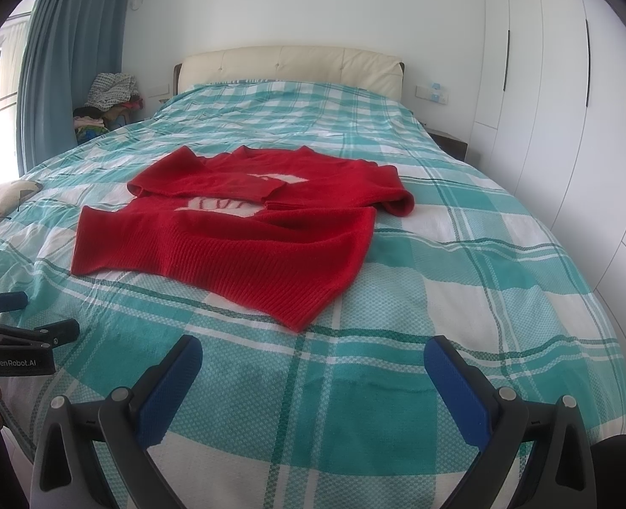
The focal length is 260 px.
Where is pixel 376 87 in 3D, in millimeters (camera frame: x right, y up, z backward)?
(410, 1085, -1409)

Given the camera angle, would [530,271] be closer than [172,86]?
Yes

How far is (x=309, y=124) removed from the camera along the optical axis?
0.947 meters

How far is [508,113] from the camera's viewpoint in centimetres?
109.9

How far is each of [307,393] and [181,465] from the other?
88 millimetres

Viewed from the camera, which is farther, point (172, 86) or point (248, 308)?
point (172, 86)

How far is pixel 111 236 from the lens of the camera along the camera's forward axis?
8.51 inches

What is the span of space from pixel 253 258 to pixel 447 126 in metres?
2.054

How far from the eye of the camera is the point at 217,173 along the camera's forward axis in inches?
16.26

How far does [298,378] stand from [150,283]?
0.486ft

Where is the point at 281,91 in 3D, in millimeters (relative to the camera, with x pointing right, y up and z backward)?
(-182, 959, -1317)

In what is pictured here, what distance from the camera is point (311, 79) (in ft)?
4.652

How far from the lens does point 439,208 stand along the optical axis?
0.348 metres

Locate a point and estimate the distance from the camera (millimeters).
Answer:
(297,324), 164 millimeters

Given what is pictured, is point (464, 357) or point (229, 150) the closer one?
point (464, 357)

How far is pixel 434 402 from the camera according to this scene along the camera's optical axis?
131 mm

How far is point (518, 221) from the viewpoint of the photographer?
0.315 metres

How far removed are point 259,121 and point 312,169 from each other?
0.796 metres
